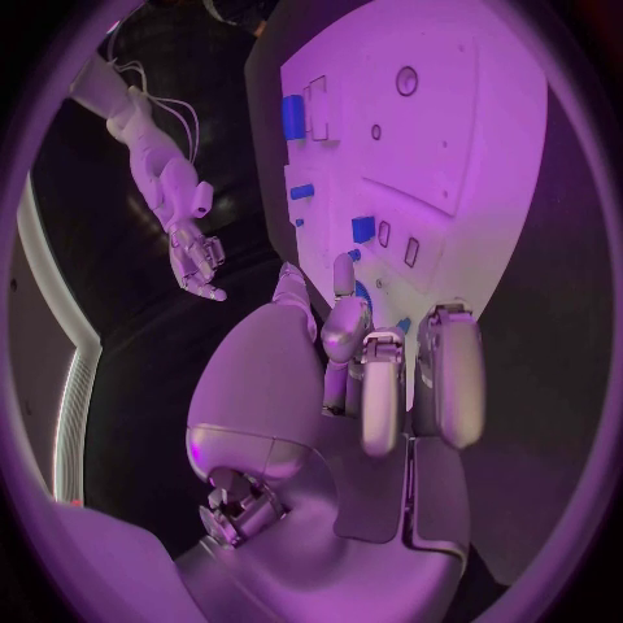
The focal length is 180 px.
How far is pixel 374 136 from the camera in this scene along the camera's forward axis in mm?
132

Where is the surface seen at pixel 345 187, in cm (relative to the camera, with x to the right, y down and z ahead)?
(3.9, -12.8, 20.3)

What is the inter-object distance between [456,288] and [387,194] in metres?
0.098

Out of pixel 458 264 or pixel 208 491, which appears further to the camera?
pixel 208 491

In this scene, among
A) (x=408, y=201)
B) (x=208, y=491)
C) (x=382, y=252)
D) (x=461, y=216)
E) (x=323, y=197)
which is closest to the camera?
(x=461, y=216)

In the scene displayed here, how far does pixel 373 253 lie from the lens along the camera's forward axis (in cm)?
20.5

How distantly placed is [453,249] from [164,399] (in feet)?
3.373

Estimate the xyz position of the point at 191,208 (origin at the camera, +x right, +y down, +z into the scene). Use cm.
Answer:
(-25.8, -17.4, 29.0)

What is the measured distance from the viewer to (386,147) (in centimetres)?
12.7

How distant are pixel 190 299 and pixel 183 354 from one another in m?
0.362

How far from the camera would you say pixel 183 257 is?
1.008 ft

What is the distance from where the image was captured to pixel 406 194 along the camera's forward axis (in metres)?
0.134

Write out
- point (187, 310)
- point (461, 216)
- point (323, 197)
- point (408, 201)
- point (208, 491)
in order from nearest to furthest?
point (461, 216) → point (408, 201) → point (323, 197) → point (208, 491) → point (187, 310)

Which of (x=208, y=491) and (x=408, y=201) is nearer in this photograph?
(x=408, y=201)

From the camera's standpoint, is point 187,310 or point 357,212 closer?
point 357,212

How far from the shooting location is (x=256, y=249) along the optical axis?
116.7 centimetres

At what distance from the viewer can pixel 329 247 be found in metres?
0.288

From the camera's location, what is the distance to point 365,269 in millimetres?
231

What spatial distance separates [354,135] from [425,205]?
0.100 meters

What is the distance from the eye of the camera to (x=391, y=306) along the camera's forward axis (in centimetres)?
21.2

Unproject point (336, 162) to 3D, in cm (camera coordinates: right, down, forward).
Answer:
(2.8, -15.6, 19.8)

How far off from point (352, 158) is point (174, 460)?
91.2 centimetres

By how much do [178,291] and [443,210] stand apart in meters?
1.406
